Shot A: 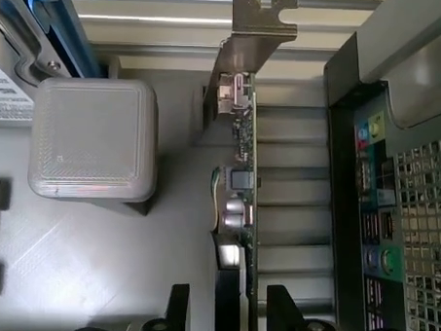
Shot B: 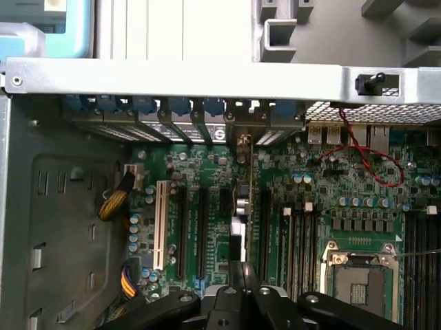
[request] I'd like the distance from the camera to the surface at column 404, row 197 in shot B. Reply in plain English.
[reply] Roughly 10 in from the viewpoint.
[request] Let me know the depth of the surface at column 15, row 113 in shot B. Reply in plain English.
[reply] It's about 5 in away.
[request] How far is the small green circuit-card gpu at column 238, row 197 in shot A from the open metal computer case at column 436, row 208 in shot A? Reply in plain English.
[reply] The distance is about 3 in.
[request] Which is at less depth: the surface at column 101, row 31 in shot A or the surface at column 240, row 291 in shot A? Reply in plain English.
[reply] The surface at column 240, row 291 in shot A sits closer.
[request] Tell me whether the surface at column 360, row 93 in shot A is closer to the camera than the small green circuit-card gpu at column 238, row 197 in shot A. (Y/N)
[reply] N
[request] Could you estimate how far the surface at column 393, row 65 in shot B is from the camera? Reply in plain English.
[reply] Roughly 11 in from the viewpoint.
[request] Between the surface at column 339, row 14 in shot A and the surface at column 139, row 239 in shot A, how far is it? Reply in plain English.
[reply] It comes to 8 in.
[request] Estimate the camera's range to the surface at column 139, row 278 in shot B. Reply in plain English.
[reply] Depth: 11 in.
